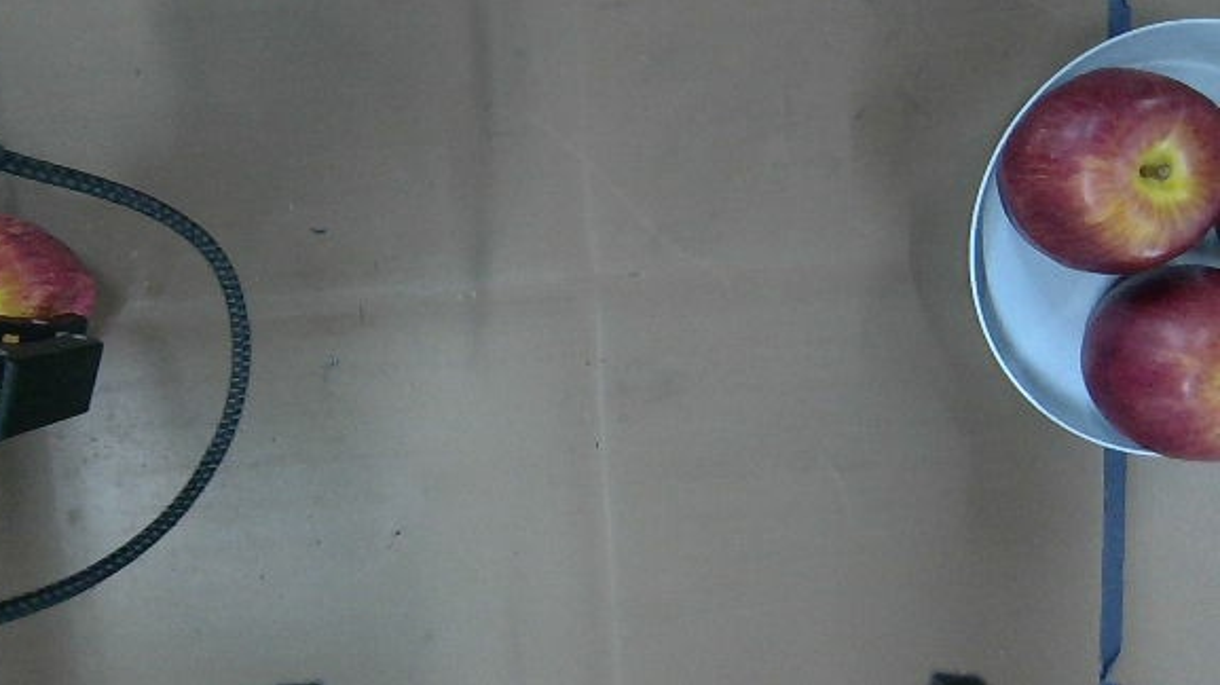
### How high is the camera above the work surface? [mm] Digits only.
434

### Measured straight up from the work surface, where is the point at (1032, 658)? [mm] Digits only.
0

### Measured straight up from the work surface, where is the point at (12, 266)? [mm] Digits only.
60

